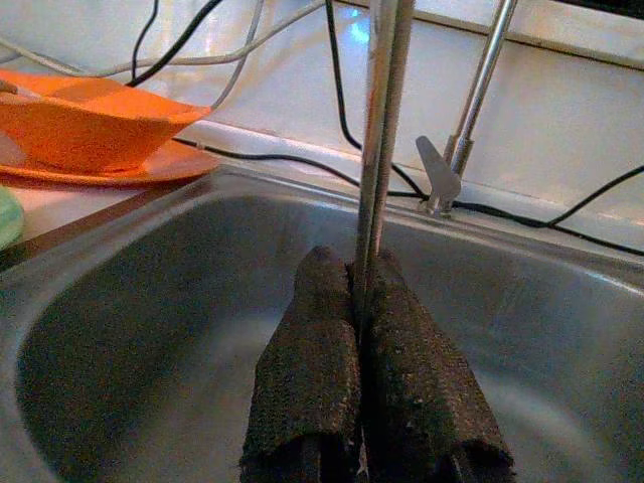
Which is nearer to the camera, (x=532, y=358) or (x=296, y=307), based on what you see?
(x=296, y=307)

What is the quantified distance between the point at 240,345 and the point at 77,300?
0.227 m

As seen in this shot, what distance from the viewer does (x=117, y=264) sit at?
9.37 inches

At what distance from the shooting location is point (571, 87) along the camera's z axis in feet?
1.432

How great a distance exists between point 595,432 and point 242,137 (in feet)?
1.584

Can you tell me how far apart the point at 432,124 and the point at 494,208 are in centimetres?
12.6

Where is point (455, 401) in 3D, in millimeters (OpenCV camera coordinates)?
(19, 24, 57)

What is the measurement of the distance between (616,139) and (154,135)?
0.482m

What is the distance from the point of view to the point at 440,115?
457 millimetres

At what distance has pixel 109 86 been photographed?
0.409 meters

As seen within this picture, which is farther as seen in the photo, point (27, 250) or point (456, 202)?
point (456, 202)

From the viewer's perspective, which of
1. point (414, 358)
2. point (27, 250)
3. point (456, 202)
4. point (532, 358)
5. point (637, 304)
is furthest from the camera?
point (456, 202)

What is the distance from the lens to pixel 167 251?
302mm

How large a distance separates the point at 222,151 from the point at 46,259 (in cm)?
30.9

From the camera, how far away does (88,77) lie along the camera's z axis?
40.3cm

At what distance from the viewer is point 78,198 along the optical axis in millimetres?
281

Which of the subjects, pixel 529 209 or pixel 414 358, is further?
pixel 529 209

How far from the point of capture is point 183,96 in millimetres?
477

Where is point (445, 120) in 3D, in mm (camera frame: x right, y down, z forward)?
(140, -132, 458)

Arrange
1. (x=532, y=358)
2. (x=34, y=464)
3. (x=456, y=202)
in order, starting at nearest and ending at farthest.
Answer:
(x=34, y=464) < (x=532, y=358) < (x=456, y=202)

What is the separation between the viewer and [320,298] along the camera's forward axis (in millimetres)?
72

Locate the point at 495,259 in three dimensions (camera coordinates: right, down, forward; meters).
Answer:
(0.178, 0.024, 0.411)

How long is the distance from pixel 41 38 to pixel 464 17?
1.608 feet
